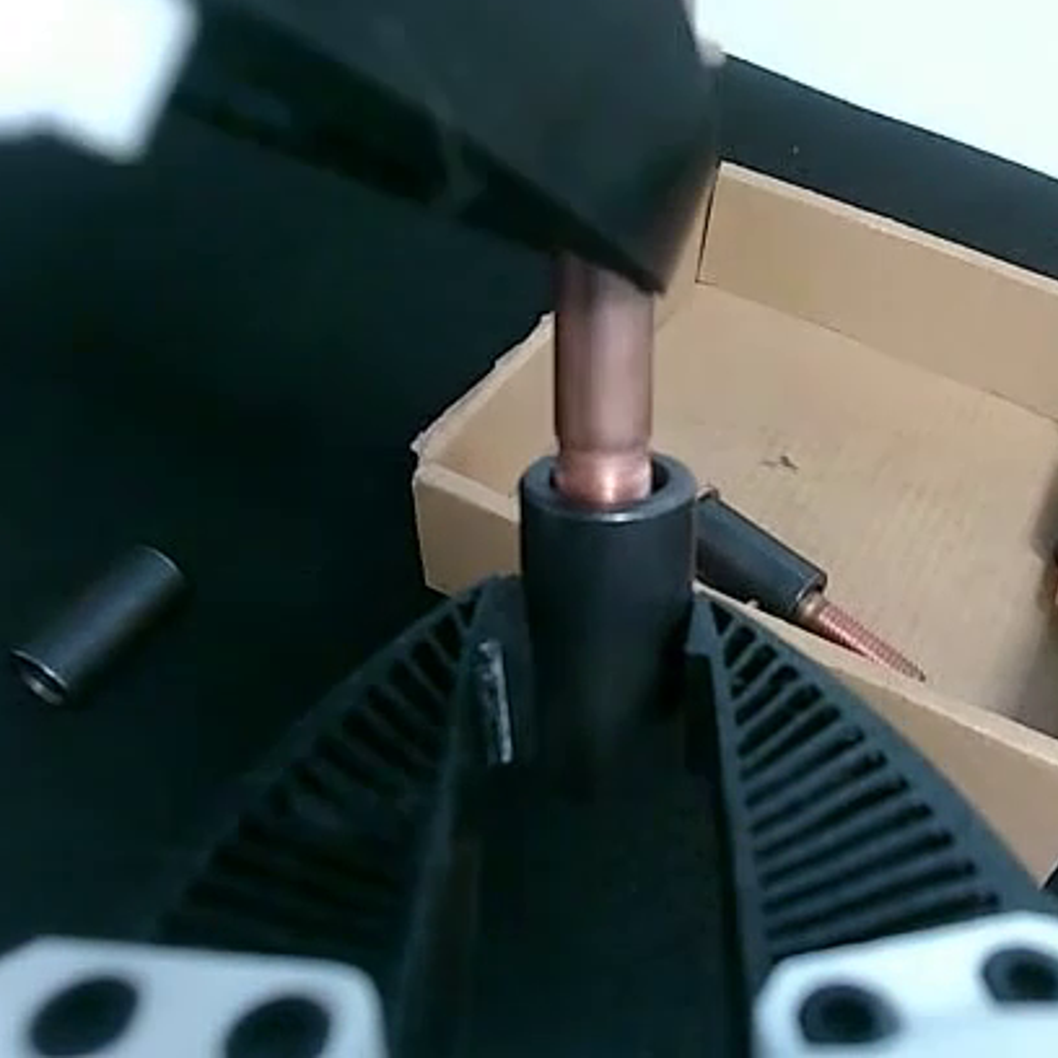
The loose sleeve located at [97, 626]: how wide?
roughly 0.015 metres
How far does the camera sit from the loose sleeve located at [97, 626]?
roughly 0.250 metres
